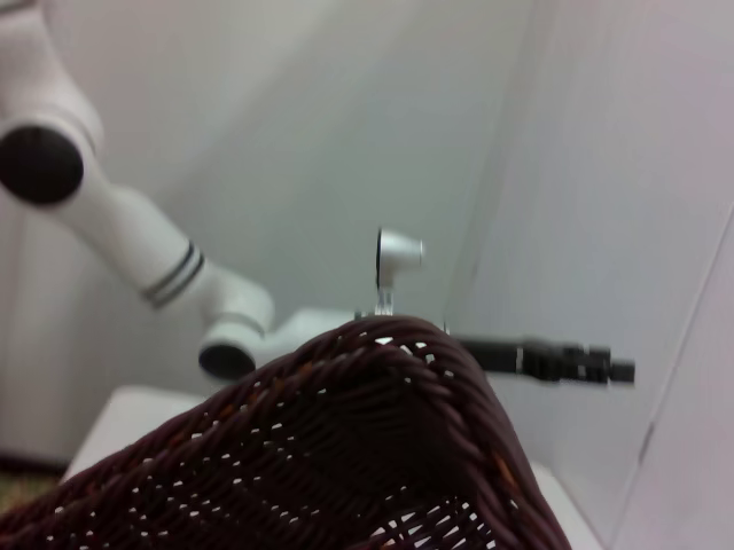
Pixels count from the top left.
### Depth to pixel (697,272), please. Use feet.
2.4

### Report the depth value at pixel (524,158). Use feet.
3.7

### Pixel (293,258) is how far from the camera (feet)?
4.1

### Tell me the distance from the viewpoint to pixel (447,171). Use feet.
4.0

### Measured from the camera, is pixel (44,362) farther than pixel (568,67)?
Yep

